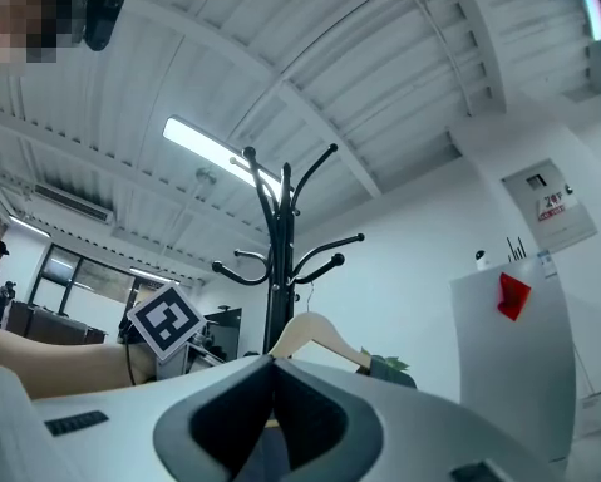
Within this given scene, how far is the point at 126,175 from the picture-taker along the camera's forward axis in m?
1.524

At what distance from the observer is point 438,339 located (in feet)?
3.390

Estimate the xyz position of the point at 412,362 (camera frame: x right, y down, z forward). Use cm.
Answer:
(79.2, 78.7, 106.6)

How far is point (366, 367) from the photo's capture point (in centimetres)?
28.0

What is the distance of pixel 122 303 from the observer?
3067 mm

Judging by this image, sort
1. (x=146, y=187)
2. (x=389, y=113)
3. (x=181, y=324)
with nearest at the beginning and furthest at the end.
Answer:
1. (x=181, y=324)
2. (x=389, y=113)
3. (x=146, y=187)

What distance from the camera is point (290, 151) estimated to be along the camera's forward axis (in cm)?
169.8

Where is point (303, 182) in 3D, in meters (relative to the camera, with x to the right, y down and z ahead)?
(0.008, -0.147, 0.475)

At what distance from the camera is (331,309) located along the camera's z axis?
1698 millimetres

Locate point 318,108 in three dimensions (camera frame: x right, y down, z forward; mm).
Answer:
(163, -1036, 1367)

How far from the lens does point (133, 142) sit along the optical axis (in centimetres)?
137.3

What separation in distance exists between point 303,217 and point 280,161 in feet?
2.823

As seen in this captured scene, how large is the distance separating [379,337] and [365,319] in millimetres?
183

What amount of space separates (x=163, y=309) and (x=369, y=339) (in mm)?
1539

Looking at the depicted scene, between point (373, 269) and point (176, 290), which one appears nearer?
point (176, 290)

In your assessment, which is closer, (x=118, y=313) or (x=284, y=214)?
(x=284, y=214)

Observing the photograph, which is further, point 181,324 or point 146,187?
point 146,187

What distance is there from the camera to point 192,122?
4.455 feet

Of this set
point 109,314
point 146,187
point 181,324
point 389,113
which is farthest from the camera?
point 109,314

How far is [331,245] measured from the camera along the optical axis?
1.448ft

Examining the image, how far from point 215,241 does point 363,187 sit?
7.844 feet

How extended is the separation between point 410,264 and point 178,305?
1.591 meters

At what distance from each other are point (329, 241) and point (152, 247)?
3234 mm
